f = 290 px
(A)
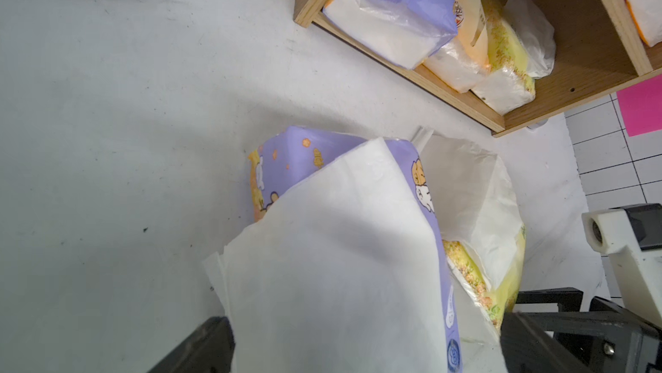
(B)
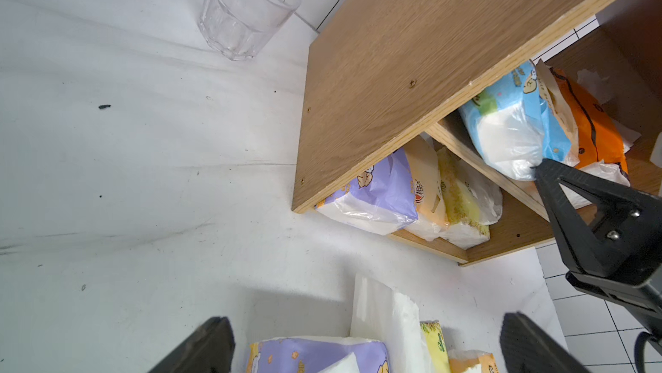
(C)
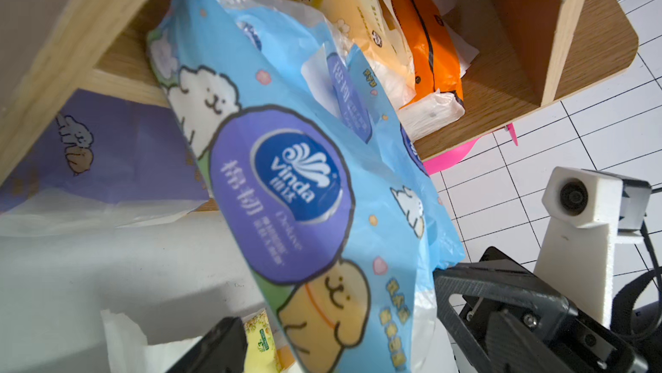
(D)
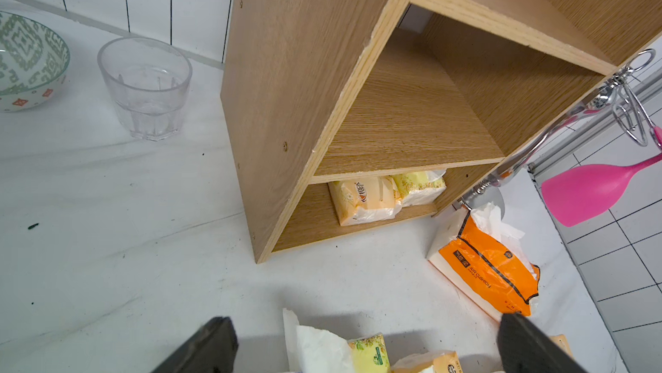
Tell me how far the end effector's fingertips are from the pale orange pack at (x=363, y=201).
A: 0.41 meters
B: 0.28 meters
B: 0.28 meters
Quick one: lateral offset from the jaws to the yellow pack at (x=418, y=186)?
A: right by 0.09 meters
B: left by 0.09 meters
A: right by 0.09 meters
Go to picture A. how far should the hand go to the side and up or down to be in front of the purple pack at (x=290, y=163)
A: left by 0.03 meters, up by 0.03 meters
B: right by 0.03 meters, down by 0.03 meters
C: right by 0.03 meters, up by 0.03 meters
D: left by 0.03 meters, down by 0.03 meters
A: left by 0.03 meters, up by 0.03 meters
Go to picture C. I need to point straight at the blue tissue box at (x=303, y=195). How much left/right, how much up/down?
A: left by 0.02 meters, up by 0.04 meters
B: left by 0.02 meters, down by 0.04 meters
A: left by 0.02 meters, up by 0.04 meters
